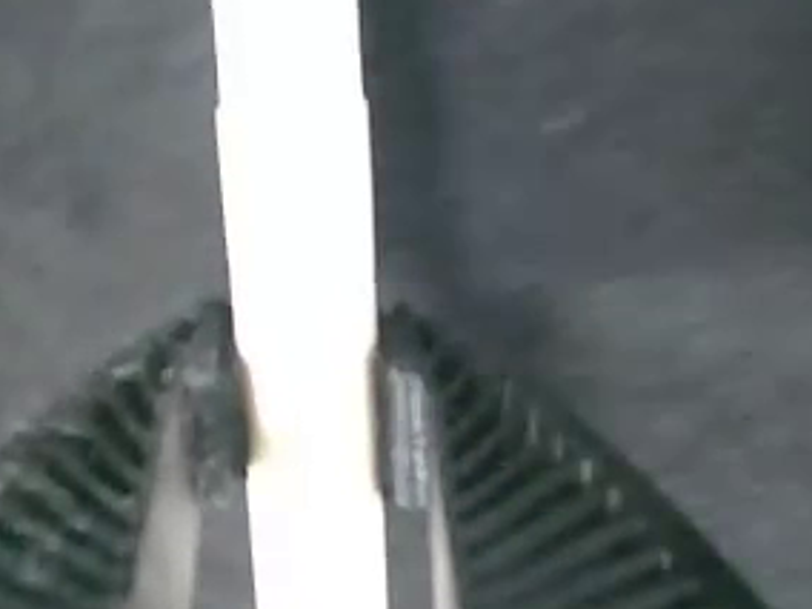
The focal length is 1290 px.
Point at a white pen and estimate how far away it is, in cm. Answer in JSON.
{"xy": [284, 135], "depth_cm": 10.9}
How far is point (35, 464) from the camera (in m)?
0.104
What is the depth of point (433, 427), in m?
0.114
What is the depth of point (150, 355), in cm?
12.0
